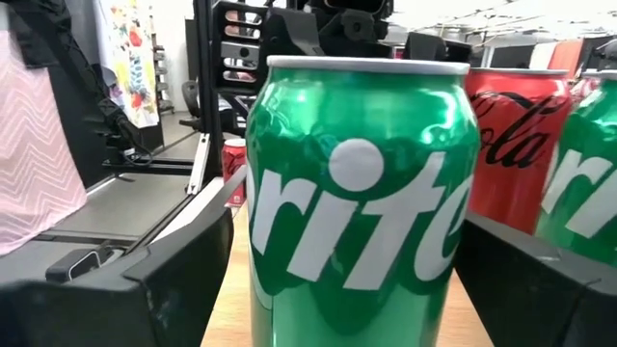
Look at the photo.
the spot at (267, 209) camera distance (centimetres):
8.0
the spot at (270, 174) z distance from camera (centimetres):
7.7
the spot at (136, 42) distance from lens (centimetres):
303.4
